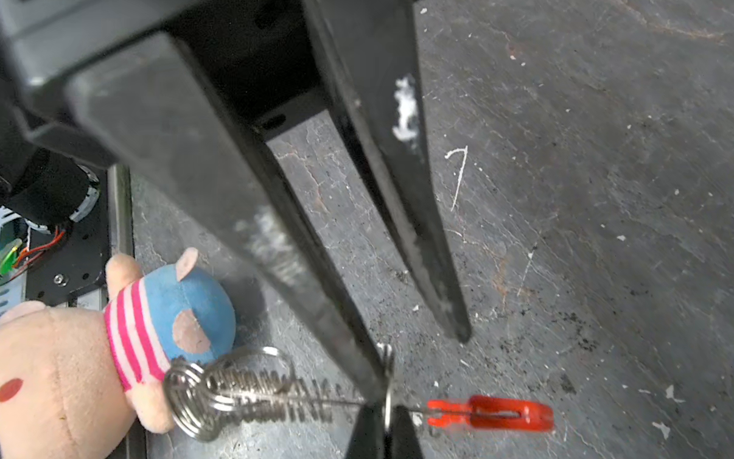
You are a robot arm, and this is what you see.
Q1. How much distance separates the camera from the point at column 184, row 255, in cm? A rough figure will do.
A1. 32 centimeters

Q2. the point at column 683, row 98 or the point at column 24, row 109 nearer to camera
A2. The point at column 24, row 109

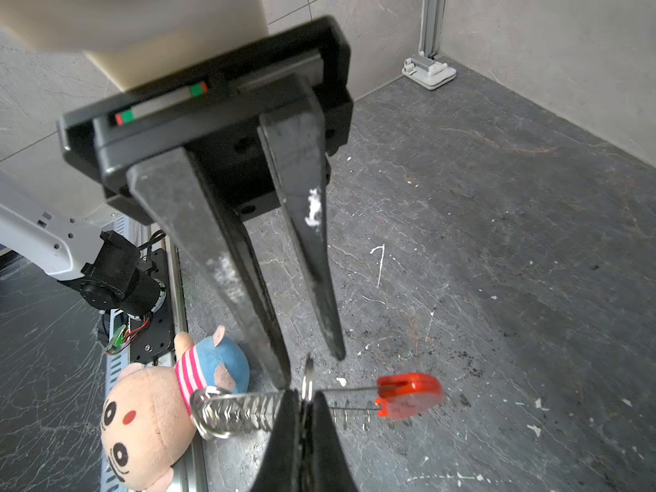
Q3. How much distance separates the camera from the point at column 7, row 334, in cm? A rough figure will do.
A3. 48 centimeters

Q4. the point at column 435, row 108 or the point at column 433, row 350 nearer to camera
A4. The point at column 433, row 350

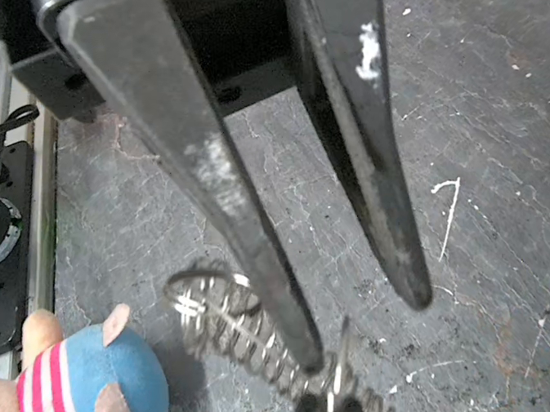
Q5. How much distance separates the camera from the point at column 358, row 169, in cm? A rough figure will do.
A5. 11 centimeters

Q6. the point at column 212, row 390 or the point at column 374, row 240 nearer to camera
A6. The point at column 374, row 240

